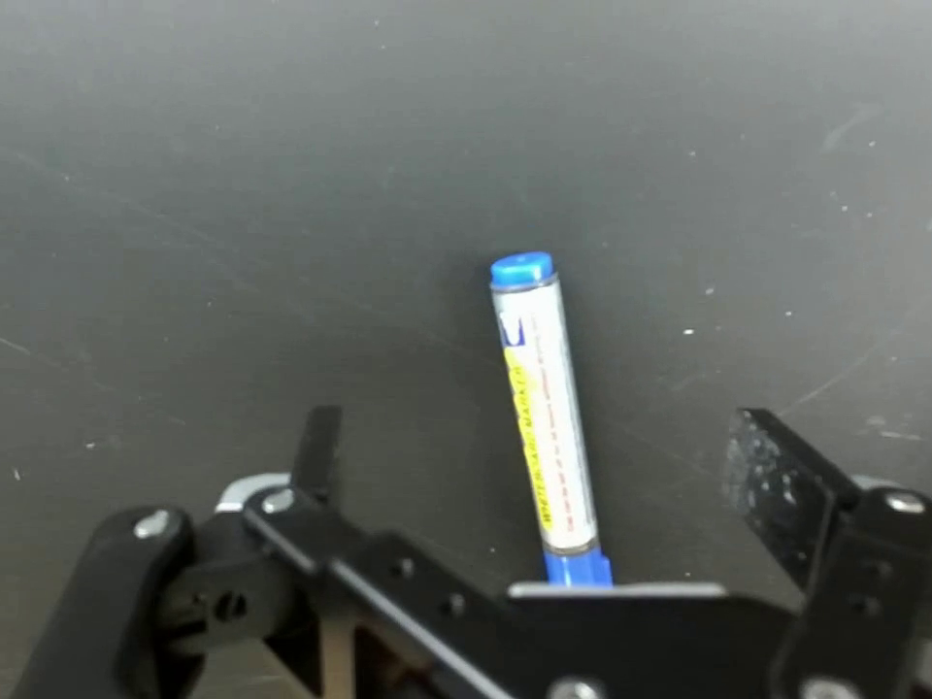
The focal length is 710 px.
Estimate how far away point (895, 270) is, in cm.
20.3
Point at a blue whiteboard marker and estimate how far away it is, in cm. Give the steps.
Location: (548, 417)
Opposite edges: (518, 428), (579, 417)
Span in pixels = sqrt((579 - 518)^2 + (428 - 417)^2) = 62 px
True span ≈ 1.8 cm
Distance = focal length * true span / span in pixels = 710 * 1.8 / 62 = 20.6 cm
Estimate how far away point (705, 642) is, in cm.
8.7
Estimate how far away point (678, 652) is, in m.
0.085
